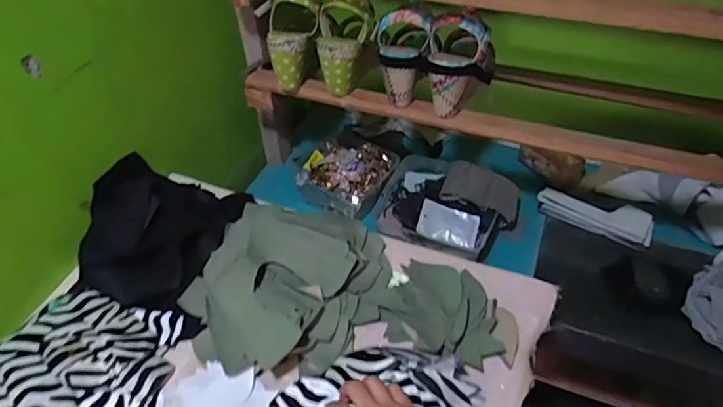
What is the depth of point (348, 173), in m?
0.952
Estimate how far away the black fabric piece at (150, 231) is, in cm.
70.0
